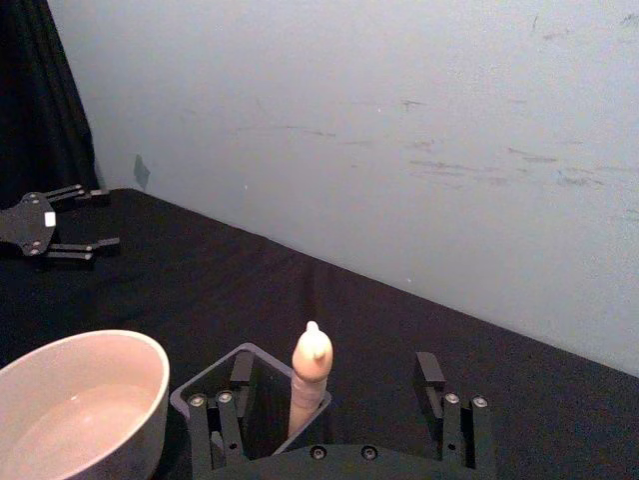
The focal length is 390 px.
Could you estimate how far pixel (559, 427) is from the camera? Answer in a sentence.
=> In this image, the depth of pixel (559, 427) is roughly 30.5 cm.
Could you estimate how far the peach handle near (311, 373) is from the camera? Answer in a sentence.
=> In this image, the depth of the peach handle near (311, 373) is roughly 16.2 cm.
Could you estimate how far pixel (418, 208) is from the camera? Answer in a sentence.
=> In this image, the depth of pixel (418, 208) is roughly 43.4 cm.
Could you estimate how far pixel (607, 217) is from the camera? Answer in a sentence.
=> In this image, the depth of pixel (607, 217) is roughly 32.5 cm.
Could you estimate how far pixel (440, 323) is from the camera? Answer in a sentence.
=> In this image, the depth of pixel (440, 323) is roughly 42.1 cm.
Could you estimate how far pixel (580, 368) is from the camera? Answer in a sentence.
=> In this image, the depth of pixel (580, 368) is roughly 35.7 cm.
